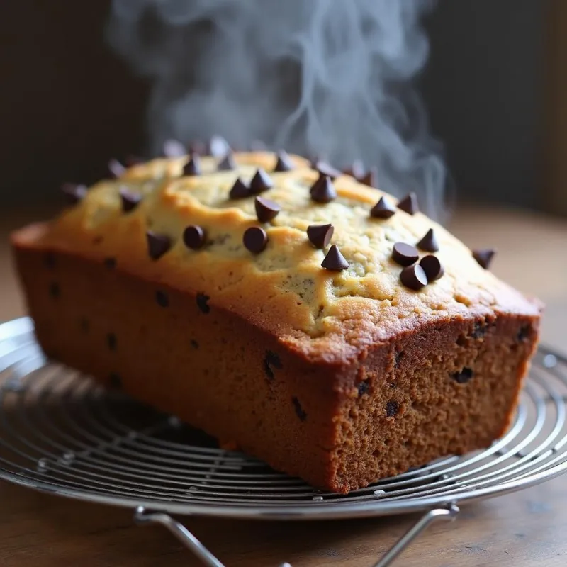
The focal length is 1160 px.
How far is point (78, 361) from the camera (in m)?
0.508
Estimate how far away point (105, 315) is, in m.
0.485
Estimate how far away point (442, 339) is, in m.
0.407
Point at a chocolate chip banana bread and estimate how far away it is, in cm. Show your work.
Position in the image: (281, 312)
Opposite edges: (12, 237), (519, 379)
Span in pixels = sqrt((519 - 12)^2 + (379 - 237)^2) = 527 px
Actual span: about 19.5 cm
Distance = focal length * actual span / span in pixels = 1160 * 19.5 / 527 = 42.9 cm
